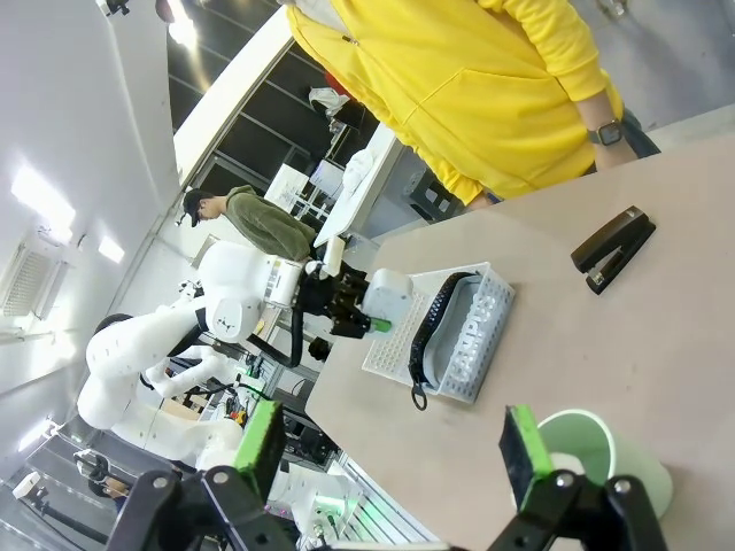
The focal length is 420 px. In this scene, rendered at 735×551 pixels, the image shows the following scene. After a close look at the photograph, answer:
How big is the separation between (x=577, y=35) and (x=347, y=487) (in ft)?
3.587

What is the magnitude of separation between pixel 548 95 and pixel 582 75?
0.260 ft

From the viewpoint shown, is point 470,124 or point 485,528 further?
point 470,124

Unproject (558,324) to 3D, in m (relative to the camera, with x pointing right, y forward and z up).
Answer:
(0.280, 0.547, -0.050)

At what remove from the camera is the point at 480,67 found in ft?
1.967

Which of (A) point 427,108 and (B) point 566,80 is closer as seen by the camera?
(B) point 566,80

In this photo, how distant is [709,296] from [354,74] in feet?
2.356

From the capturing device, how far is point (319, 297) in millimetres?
657

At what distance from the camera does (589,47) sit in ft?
1.630

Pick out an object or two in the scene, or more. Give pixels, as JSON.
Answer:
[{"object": "cup", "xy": [597, 457]}]

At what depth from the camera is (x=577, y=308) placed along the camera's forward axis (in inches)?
20.61

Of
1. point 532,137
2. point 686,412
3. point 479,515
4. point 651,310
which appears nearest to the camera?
point 686,412

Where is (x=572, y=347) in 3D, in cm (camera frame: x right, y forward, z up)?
(27.9, 50.2, -7.7)

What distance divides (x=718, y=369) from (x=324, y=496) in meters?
0.954

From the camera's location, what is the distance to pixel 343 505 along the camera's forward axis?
38.02 inches

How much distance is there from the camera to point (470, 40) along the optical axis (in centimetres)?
56.8

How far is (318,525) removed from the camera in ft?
3.173

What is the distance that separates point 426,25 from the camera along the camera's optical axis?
1.873 feet
